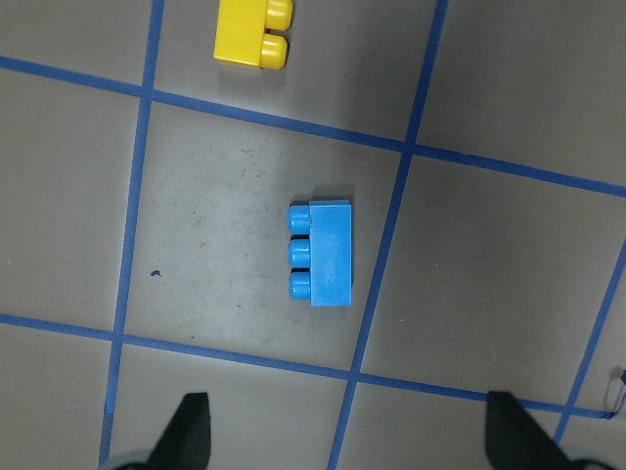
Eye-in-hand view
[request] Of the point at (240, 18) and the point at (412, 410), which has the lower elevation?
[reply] The point at (412, 410).
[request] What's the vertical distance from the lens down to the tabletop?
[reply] 42.5 cm.
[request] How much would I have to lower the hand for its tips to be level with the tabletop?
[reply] 28.3 cm.
